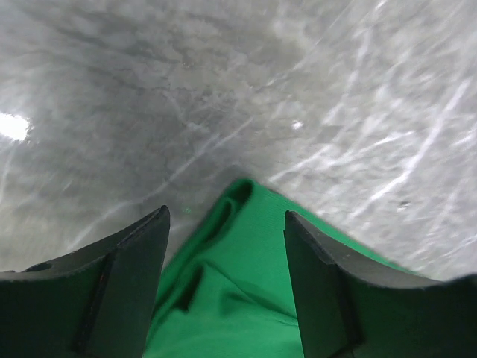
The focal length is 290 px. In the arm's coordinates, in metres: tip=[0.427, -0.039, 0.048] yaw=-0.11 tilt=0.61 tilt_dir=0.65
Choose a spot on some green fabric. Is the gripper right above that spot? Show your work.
Green fabric: at (224, 305)
Spot straight below the gripper: (200, 183)
Error right in the image ≈ 0.011 m
Error up in the image ≈ -0.104 m
Image right, in the arm's axes = (cos(yaw), sin(yaw)) = (cos(-0.11), sin(-0.11)) = (0.994, -0.110)
Image up, in the arm's axes = (-sin(yaw), cos(yaw)) = (0.110, 0.994)
Move = error right × image right + error up × image up = 0.011 × (0.994, -0.110) + (-0.104) × (0.110, 0.994) = (-0.001, -0.105) m
Goal = tip + move = (0.427, -0.039) + (-0.001, -0.105) = (0.426, -0.144) m
Length of the move = √((-0.001)² + (-0.105)²) = 0.105 m
Lined up (within 0.02 m)? 0.105 ≥ 0.02, so no
